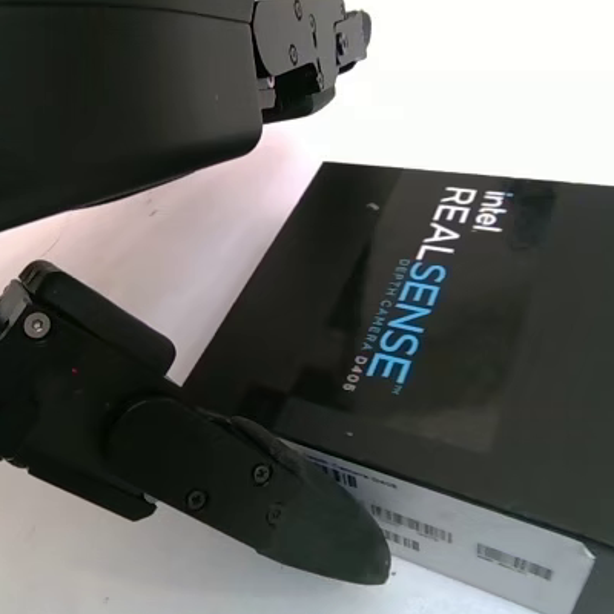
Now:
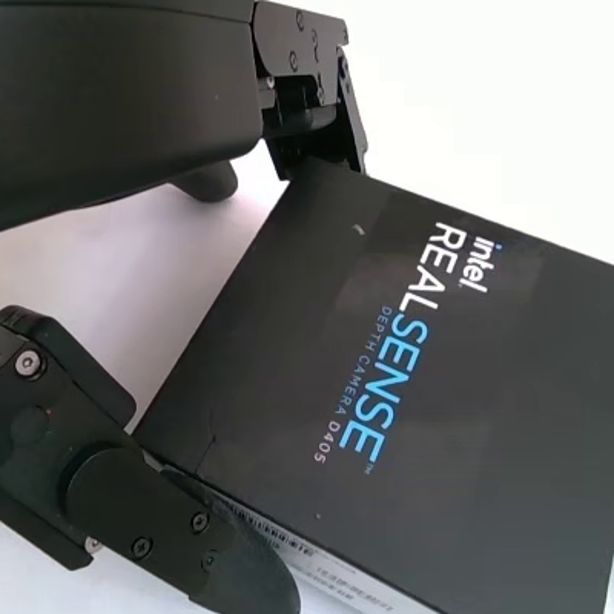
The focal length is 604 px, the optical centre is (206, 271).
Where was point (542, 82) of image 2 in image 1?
[520, 7]
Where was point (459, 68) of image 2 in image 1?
[430, 30]
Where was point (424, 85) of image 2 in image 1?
[400, 59]
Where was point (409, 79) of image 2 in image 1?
[383, 60]
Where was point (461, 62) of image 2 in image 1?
[430, 24]
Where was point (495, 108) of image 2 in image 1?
[479, 50]
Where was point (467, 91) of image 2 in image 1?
[445, 47]
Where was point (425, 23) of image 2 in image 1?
[384, 5]
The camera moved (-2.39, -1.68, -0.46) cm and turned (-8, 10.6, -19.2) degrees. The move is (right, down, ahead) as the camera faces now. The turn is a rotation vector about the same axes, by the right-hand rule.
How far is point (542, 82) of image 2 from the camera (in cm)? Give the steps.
Same point in image 1: (520, 7)
Lens distortion: small
With the camera's turn undone = (520, 7) rotated by (8, -10.6, 19.2) degrees = (483, 30)
Parallax in x = 483 - 542 = -59 px
Pixels from centre = 483 - 206 = 277 px
Depth = (focal length × move right - pixels from centre × move ahead) / parallax = (604 × (-2.39) - 277 × (-0.46)) / (-59) = (-1443.56 - (-127.42)) / (-59) = -1316.14 / (-59) = 22.3 cm
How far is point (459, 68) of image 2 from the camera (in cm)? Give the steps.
Same point in image 1: (430, 30)
Lens distortion: small
With the camera's turn undone = (430, 30) rotated by (8, -10.6, 19.2) degrees = (399, 17)
Parallax in x = 399 - 459 = -60 px
Pixels from centre = 399 - 206 = 193 px
Depth = (focal length × move right - pixels from centre × move ahead) / parallax = (604 × (-2.39) - 193 × (-0.46)) / (-60) = (-1443.56 - (-88.78)) / (-60) = -1354.78 / (-60) = 22.6 cm
